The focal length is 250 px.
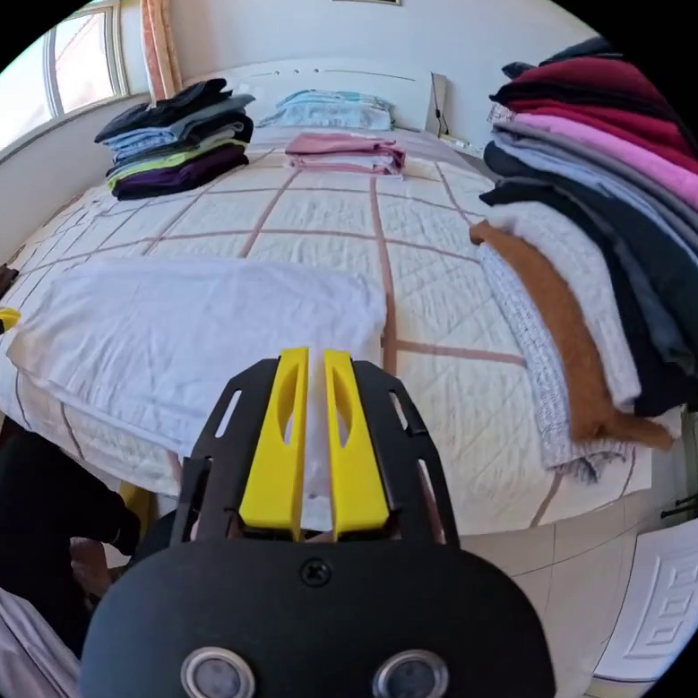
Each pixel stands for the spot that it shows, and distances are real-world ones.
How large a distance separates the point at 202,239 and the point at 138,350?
0.21m

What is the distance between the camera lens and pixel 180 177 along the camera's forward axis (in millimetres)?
498

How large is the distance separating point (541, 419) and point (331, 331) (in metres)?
0.23

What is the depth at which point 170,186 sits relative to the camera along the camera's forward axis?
0.51 m

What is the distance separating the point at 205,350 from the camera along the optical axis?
0.741 feet

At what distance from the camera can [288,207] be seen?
425 millimetres

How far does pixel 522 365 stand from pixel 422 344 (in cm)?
12.6

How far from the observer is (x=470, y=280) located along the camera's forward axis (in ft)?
1.14

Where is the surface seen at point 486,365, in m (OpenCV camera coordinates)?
(0.147, 0.013, 0.249)

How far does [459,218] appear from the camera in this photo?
47.8 centimetres

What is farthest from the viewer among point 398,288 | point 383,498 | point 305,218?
point 305,218

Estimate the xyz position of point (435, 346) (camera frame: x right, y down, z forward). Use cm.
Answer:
(9.1, -0.4, 25.8)

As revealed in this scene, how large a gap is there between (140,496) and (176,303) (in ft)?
2.46

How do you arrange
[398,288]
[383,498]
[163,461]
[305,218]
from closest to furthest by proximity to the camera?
[383,498] < [163,461] < [398,288] < [305,218]

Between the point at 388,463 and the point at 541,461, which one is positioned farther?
the point at 541,461

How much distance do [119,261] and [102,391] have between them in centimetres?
25.3

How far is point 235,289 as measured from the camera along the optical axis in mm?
268

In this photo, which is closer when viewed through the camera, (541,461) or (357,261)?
(541,461)

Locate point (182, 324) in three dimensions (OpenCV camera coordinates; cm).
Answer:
(-18.4, -3.2, 24.2)

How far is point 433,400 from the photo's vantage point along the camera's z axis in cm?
22.3

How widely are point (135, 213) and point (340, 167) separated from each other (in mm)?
534

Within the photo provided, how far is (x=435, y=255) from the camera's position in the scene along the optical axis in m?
0.37

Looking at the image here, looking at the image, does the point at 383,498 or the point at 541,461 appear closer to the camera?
the point at 383,498
